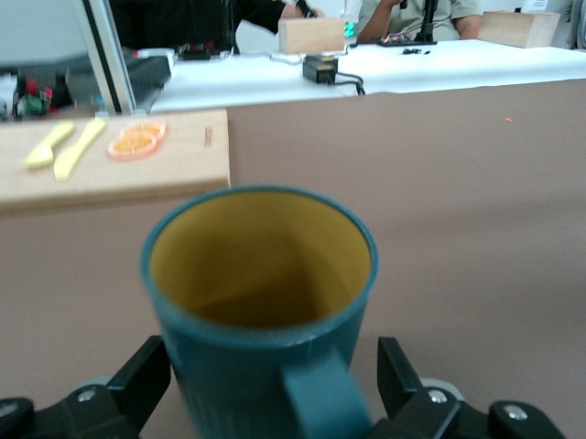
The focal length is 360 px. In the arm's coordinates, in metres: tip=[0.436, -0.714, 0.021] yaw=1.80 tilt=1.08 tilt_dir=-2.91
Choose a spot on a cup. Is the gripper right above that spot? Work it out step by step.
Cup: at (259, 273)
Where the gripper would land: (276, 392)
Gap right in the picture ≈ -0.006 m
Gap up in the picture ≈ 0.026 m
Picture right, in the arm's axes = (cos(yaw), sin(yaw)) = (cos(1.80), sin(1.80)) = (-0.227, 0.974)
Picture up, in the arm's axes = (-sin(yaw), cos(yaw)) = (-0.974, -0.227)
Move = gap right * picture right + gap up * picture up = -0.006 * (-0.227, 0.974) + 0.026 * (-0.974, -0.227) = (-0.024, -0.012) m
Goal = tip + move = (0.436, -0.714) + (-0.024, -0.012) = (0.412, -0.726) m
Length of the move = sqrt((-0.024)^2 + (-0.012)^2) = 0.027 m
Lined up (within 0.02 m)? 0.027 >= 0.02, so no
